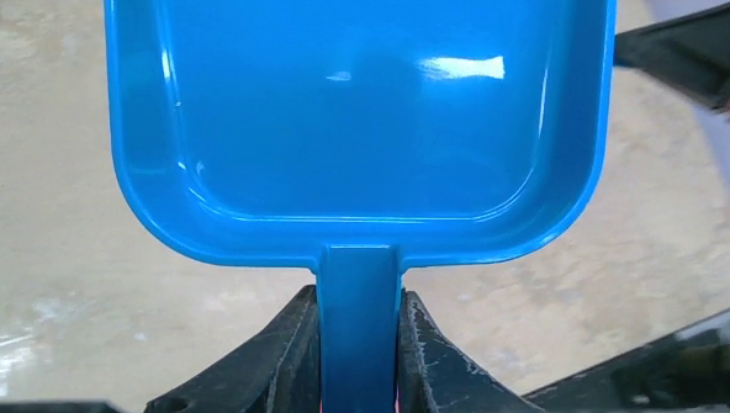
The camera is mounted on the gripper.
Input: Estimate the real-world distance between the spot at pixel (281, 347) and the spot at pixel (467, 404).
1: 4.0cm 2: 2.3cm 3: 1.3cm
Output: 1: 4.0cm
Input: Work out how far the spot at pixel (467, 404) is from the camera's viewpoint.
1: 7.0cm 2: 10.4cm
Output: 1: 7.0cm
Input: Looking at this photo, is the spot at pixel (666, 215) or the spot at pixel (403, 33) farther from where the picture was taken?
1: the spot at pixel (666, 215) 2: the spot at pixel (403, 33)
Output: 1: the spot at pixel (666, 215)
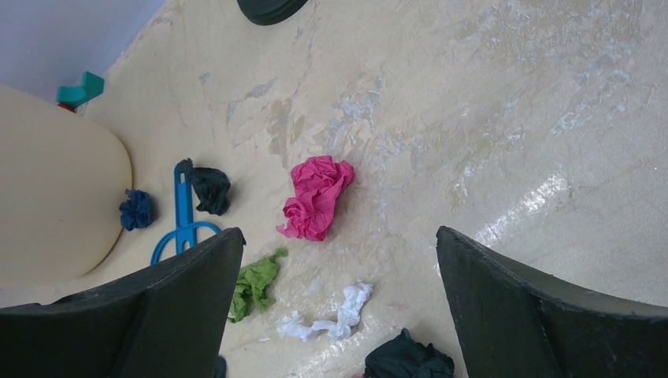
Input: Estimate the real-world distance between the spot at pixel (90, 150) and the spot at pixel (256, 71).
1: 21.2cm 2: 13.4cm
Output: 1: 21.2cm
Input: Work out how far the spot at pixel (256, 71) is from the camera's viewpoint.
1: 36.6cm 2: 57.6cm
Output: 1: 36.6cm
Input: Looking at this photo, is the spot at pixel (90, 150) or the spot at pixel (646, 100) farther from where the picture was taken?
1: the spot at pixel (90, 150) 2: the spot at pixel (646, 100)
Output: 1: the spot at pixel (90, 150)
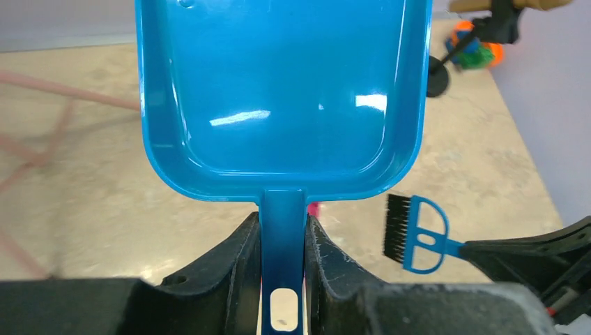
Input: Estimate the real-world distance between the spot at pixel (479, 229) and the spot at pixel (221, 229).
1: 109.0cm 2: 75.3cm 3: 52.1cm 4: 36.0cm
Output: 3: 52.1cm
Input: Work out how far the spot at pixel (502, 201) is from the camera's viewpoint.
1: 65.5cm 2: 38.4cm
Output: 1: 65.5cm
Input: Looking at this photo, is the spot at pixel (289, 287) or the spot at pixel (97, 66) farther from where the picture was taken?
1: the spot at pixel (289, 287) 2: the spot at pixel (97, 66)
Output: 2: the spot at pixel (97, 66)
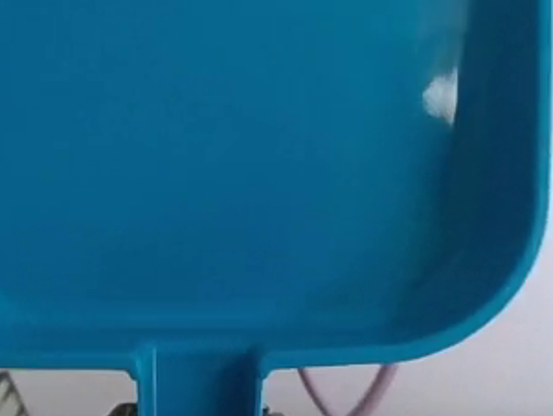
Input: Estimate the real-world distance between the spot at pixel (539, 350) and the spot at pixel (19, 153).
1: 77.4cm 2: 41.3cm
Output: 1: 77.4cm
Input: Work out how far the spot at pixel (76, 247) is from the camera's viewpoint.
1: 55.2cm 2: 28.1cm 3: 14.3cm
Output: 3: 14.3cm
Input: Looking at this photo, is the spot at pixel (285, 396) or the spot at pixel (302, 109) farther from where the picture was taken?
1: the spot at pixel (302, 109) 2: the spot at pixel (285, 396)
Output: 2: the spot at pixel (285, 396)
